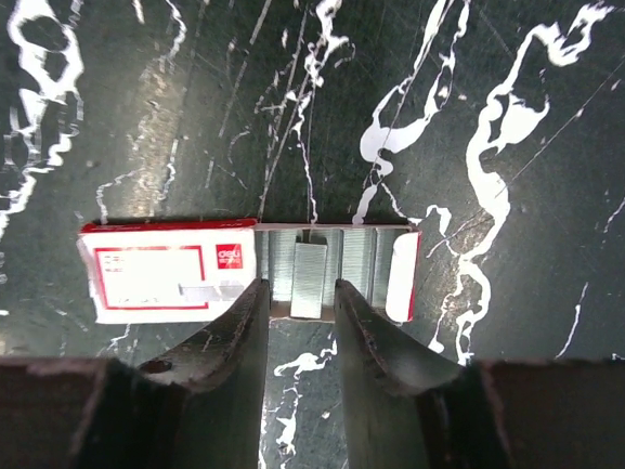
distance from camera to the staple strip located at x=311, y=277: 17 cm
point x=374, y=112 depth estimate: 16 cm
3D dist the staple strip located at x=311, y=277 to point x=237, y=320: 7 cm
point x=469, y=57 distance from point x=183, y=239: 12 cm
